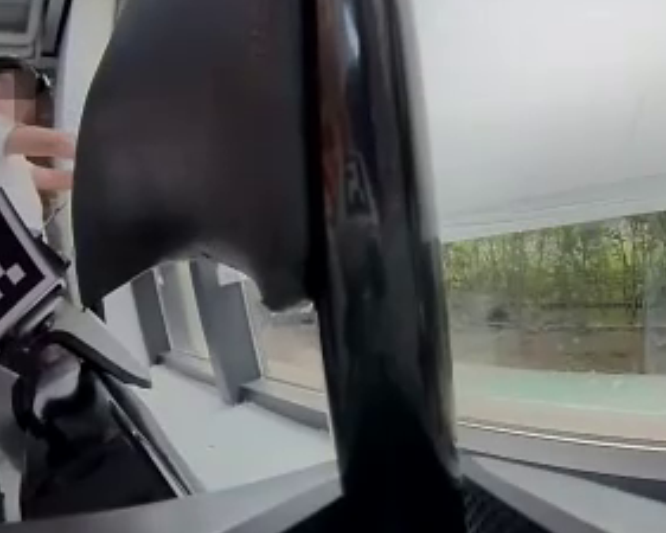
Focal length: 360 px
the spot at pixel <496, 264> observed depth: 51.0cm
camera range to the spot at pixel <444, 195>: 52.4cm
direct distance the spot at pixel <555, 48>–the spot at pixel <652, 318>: 38.7cm
